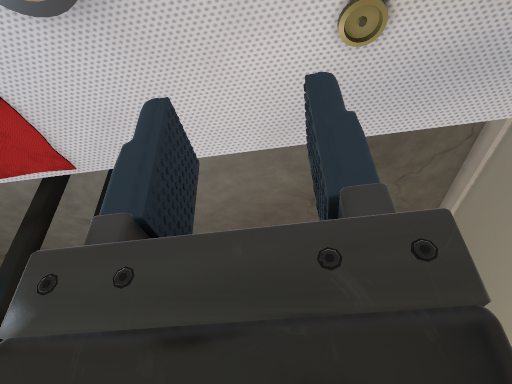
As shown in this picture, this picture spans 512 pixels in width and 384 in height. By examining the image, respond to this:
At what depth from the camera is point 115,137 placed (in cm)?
25.0

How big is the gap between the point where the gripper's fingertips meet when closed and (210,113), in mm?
112

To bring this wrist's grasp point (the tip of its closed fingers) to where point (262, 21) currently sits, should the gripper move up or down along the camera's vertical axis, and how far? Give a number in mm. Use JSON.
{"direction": "up", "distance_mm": 69}

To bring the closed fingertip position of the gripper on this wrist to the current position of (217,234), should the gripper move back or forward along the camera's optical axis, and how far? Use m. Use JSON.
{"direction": "back", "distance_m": 0.058}

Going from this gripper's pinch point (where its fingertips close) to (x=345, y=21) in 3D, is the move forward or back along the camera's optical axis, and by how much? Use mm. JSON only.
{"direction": "forward", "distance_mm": 51}

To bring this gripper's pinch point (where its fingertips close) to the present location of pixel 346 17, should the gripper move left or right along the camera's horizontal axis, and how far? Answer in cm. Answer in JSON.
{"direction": "right", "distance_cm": 5.4}

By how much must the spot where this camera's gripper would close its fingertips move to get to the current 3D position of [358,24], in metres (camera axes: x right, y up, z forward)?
(0.062, 0.067, 0.052)

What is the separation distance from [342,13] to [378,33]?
2.5cm

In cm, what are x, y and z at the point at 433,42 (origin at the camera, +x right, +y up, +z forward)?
(10.6, 9.0, 19.2)

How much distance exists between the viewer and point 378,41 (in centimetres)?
19.0

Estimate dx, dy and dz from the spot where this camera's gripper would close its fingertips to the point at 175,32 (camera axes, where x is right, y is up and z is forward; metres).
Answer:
(-0.042, 0.065, 0.055)

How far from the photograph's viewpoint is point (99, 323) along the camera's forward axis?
0.207ft

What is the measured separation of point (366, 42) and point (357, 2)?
0.080 ft

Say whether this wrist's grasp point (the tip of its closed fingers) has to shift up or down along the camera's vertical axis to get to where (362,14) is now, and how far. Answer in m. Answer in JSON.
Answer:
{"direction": "up", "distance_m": 0.071}

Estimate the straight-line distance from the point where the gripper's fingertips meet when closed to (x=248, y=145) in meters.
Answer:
0.132

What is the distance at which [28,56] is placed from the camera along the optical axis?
7.64 inches

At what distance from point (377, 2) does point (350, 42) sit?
24 mm

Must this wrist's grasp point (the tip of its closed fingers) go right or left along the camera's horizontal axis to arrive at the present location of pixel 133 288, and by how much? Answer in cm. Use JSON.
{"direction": "left", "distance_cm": 2.1}

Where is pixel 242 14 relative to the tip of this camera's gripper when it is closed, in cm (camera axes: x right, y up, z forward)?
(-0.3, 7.1, 4.8)

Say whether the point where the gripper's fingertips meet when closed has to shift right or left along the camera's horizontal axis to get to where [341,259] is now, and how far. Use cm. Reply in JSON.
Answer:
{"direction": "right", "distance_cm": 2.1}
